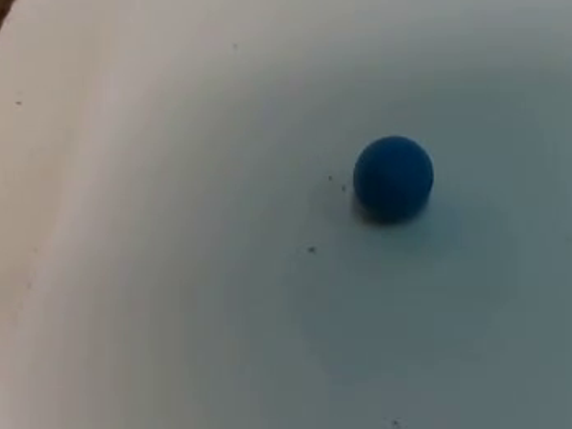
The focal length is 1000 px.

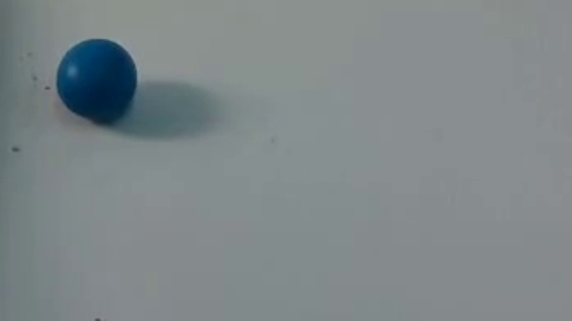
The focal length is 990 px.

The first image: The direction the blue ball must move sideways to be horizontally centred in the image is left.
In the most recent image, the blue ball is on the left.
